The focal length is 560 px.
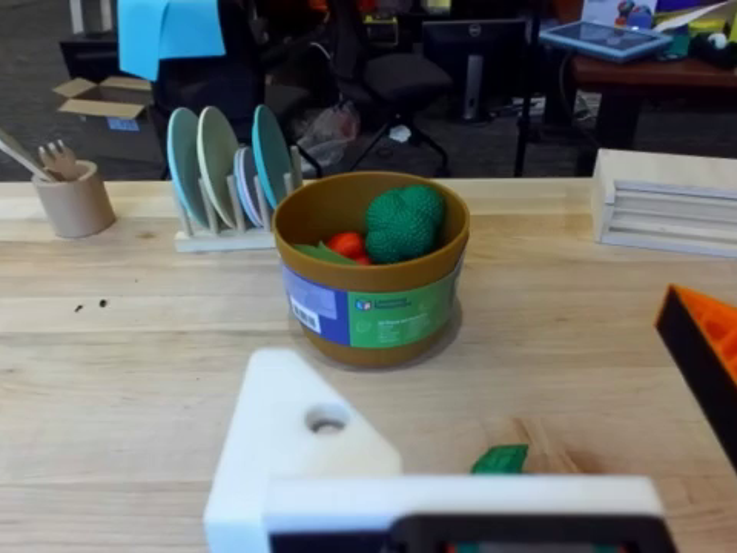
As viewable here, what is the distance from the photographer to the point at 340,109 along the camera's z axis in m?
2.98

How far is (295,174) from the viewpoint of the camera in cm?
56.0

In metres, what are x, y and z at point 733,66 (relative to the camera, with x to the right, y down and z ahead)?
(0.897, -0.516, 1.330)

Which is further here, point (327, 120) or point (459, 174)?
point (327, 120)

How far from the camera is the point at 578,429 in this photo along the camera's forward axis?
356mm

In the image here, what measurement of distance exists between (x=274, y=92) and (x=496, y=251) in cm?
194.4

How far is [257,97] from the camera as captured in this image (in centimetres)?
198.0

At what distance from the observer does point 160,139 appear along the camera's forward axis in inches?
102.11

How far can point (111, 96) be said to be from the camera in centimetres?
296.6

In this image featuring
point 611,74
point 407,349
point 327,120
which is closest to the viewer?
point 407,349

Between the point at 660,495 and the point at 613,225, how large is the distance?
29.5 centimetres

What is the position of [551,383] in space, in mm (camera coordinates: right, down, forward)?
(130, 76, 389)

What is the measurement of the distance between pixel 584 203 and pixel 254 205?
350 mm

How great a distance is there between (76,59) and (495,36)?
230.1 cm

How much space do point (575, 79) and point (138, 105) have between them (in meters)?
2.25

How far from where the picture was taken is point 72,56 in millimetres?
3172

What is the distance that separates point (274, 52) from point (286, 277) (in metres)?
2.81

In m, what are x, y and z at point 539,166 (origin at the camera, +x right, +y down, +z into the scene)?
(0.841, -0.538, 2.703)

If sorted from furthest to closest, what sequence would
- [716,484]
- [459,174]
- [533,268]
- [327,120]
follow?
[327,120] → [459,174] → [533,268] → [716,484]

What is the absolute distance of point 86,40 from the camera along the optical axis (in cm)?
315.6

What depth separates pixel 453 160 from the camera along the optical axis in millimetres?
2825

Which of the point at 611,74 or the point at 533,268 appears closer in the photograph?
the point at 533,268

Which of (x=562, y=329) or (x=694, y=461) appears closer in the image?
(x=694, y=461)
